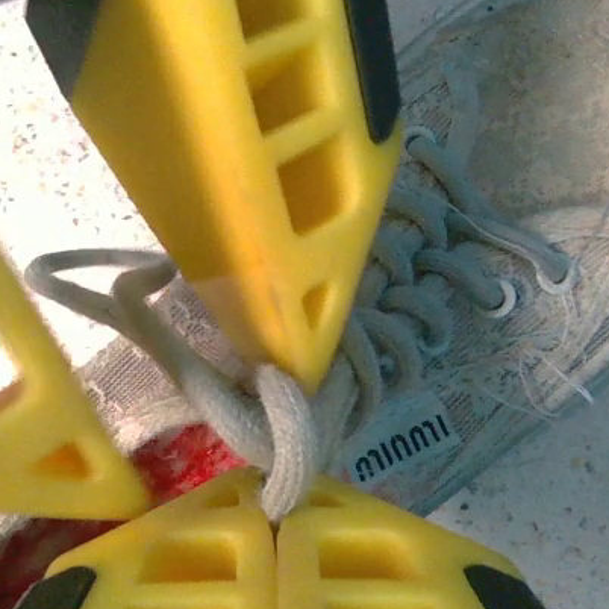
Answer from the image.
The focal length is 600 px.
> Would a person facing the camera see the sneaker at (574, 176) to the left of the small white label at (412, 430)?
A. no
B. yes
B
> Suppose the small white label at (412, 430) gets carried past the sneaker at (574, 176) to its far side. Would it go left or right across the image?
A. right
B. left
A
